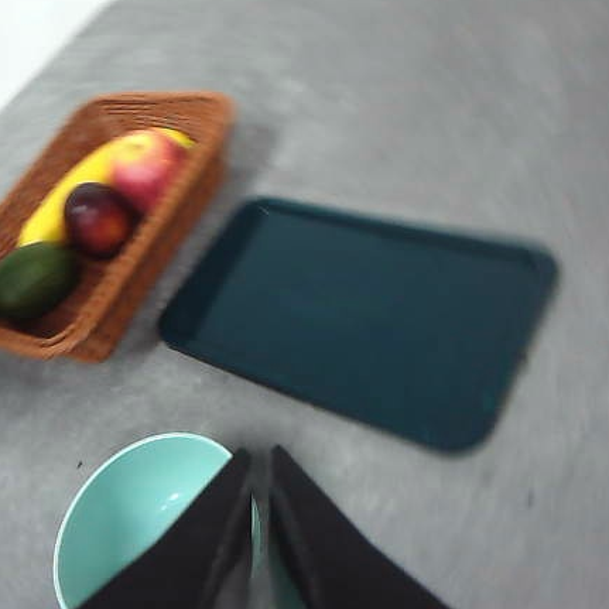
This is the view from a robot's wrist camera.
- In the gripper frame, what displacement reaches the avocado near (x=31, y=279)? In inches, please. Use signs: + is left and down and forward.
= (+7.3, +3.5, +15.7)
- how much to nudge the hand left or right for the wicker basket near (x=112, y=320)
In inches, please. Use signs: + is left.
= +4.5
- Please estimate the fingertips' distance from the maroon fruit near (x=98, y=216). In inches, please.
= 17.6
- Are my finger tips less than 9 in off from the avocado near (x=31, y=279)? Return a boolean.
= False
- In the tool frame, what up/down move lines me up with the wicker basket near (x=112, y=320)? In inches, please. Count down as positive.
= +4.4
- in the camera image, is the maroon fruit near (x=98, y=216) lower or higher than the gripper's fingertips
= Higher
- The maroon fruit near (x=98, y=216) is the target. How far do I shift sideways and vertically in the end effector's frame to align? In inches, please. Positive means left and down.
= (+5.3, +1.7)
